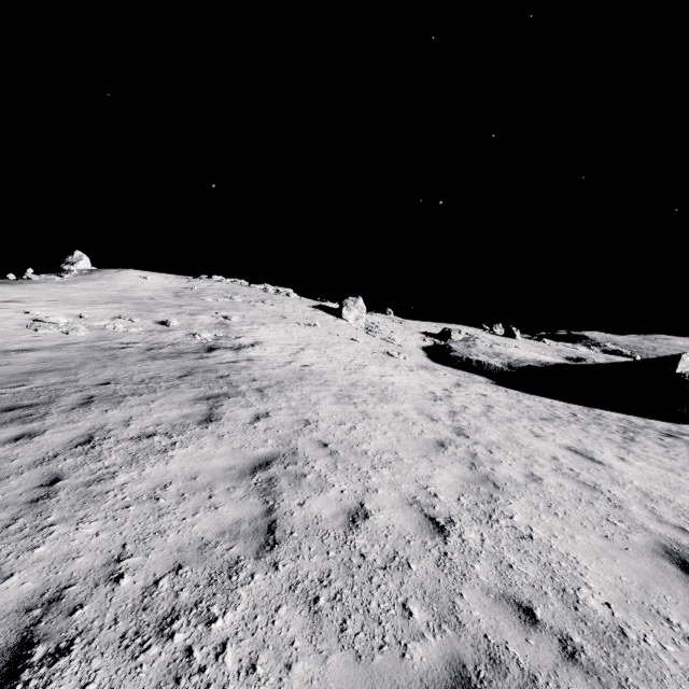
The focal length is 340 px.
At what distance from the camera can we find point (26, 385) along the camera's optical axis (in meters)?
8.85

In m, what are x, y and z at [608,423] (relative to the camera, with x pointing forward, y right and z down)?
(17.03, 13.07, 3.91)

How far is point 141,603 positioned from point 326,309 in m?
39.9

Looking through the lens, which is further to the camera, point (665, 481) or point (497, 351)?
point (497, 351)

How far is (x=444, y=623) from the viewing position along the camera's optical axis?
3.05 meters

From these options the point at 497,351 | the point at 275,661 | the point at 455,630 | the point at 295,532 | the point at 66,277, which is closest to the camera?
the point at 275,661

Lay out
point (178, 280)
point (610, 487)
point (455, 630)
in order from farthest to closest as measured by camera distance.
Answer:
1. point (178, 280)
2. point (610, 487)
3. point (455, 630)

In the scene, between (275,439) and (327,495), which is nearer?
(327,495)

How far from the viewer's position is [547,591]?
11.7 ft

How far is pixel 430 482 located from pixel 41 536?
512 centimetres

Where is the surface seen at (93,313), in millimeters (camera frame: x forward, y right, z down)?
(21359, -15586, -1902)

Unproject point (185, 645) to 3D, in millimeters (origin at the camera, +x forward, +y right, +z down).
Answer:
(2670, -1231, 2332)

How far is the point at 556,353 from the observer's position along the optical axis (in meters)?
55.2

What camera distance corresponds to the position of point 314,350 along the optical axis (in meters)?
22.8

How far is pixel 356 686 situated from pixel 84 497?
3.90 meters

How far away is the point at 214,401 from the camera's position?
29.0 feet

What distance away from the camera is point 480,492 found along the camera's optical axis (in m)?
5.71

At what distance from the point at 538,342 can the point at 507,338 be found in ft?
39.6

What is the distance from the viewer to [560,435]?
11.0 meters

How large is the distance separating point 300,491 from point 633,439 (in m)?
14.0

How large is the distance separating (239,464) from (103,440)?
2488 millimetres

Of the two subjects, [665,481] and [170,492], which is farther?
[665,481]

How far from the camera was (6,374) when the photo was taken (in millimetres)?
9883
